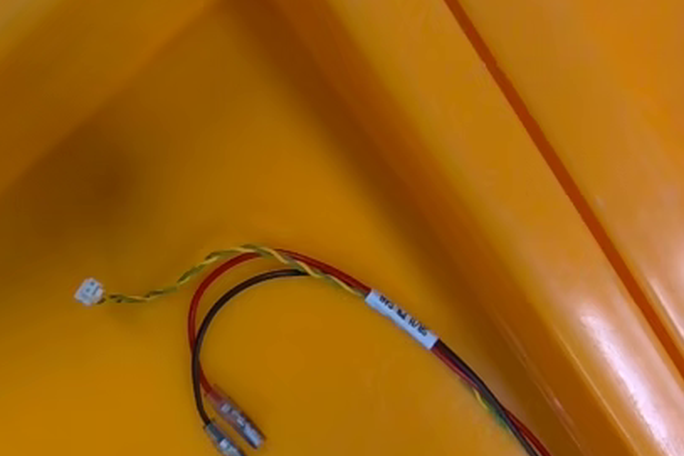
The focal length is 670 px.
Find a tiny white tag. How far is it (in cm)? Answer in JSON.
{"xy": [375, 300], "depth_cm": 18.4}
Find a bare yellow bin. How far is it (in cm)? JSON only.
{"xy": [190, 17], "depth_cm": 16.7}
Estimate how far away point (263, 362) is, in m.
0.19
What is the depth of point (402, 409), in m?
0.20
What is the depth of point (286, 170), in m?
0.18
